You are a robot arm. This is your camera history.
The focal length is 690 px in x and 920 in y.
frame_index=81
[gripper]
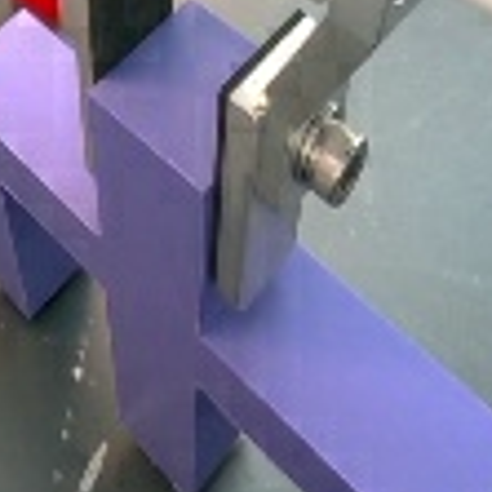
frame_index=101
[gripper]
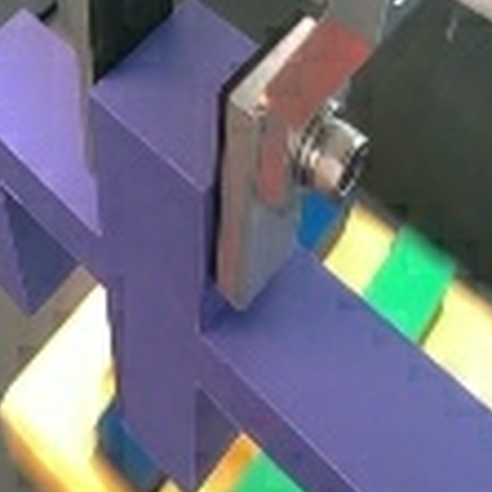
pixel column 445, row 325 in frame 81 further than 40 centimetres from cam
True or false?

false

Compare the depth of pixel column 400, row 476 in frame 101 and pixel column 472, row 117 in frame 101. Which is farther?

pixel column 472, row 117 in frame 101

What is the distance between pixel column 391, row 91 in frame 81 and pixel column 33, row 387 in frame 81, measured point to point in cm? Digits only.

17.5

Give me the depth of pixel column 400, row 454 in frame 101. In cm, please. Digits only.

14.2

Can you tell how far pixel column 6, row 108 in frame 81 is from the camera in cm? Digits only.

18.0

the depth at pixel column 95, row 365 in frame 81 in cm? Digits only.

22.7

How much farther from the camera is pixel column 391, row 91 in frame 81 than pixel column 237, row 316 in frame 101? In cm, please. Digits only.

14.7

